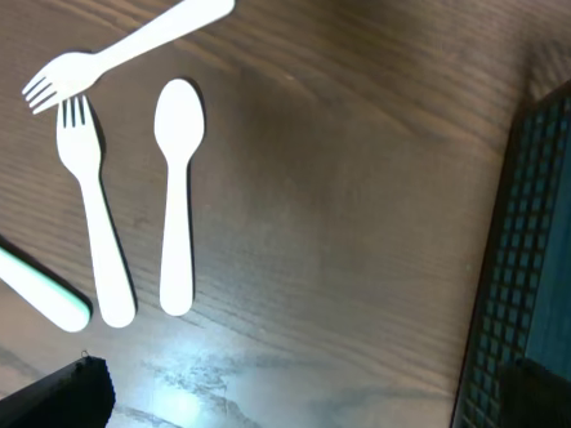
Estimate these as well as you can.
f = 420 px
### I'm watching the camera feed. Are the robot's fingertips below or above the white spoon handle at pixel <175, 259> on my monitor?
below

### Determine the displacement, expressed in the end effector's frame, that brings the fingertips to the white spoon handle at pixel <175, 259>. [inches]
left 3.5in, then down 3.0in, then forward 7.4in

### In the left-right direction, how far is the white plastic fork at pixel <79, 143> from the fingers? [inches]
left 6.0in

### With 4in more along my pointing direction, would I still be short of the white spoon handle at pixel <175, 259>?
yes

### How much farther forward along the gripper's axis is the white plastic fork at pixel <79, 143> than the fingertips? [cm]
21.2cm

